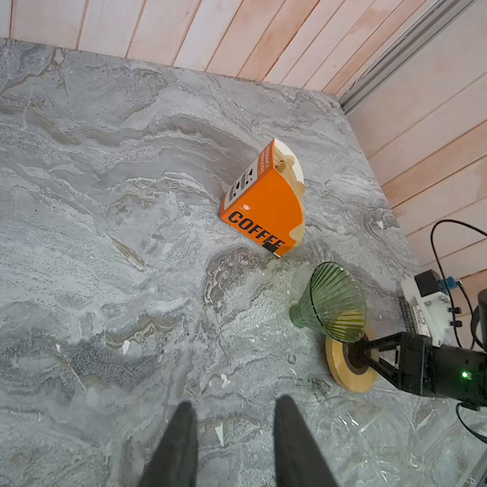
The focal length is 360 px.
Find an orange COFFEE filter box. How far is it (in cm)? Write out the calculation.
Pixel: (261, 208)
Endpoints: (243, 172), (304, 226)
Span in the image = sqrt((304 - 243)**2 + (226 - 172)**2) = 81 px
Real span ~ 10.4 cm
Distance = focal length * real span / span in the image = 360 * 10.4 / 81 = 46.2 cm
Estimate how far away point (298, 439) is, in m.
0.076
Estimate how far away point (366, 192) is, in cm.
74.2
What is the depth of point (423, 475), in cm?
50.5
